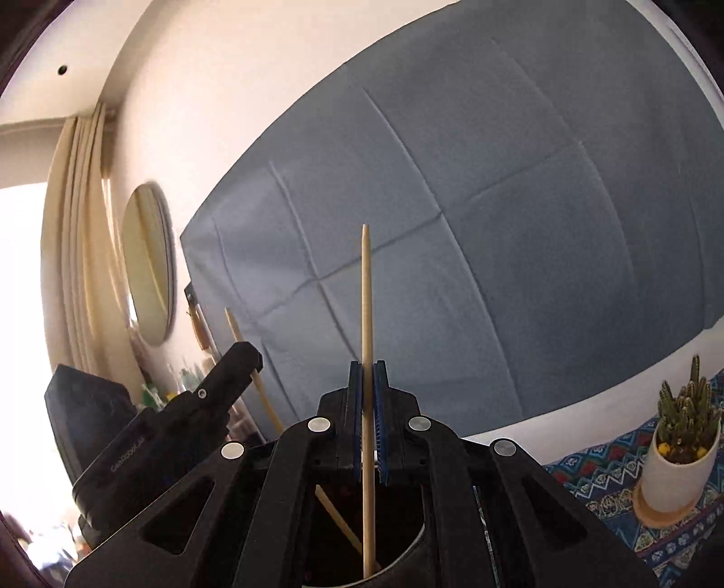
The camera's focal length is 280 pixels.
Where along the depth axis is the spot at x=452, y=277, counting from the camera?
Estimated at 32.8 cm.

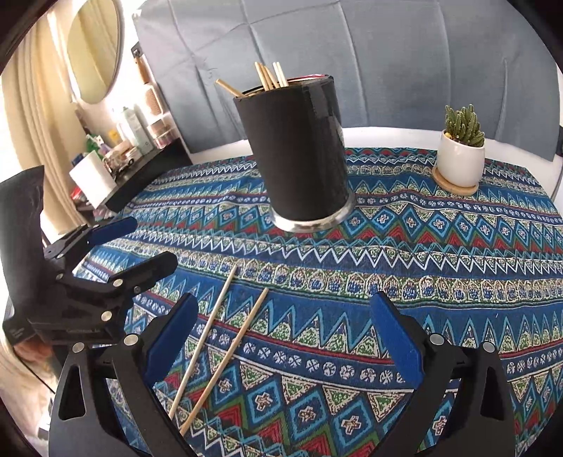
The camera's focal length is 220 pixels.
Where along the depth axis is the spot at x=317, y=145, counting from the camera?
Estimated at 19.2 cm.

